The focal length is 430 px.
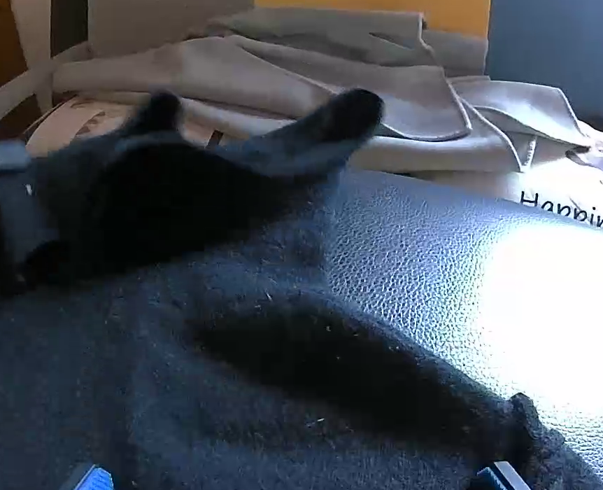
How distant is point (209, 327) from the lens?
13.7 cm

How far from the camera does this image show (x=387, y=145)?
44.2 centimetres

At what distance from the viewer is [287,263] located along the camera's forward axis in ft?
0.534

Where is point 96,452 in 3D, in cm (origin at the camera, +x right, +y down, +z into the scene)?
(-6.1, 5.8, 10.4)

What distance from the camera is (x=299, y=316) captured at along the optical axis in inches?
5.26

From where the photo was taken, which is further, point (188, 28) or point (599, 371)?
point (188, 28)

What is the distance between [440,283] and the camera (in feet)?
0.554

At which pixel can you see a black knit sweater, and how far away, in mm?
[266, 478], 100 mm

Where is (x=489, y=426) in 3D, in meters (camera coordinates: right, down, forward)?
(0.055, 0.050, 0.108)

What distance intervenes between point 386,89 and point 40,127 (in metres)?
0.511

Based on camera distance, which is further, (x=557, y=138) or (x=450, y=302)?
(x=557, y=138)

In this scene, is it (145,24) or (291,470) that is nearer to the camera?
(291,470)

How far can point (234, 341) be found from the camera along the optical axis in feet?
0.435

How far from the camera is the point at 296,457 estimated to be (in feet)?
0.345

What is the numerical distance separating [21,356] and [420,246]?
171 millimetres

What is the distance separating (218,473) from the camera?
3.96 inches

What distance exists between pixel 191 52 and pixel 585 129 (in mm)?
560

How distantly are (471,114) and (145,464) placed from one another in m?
0.483
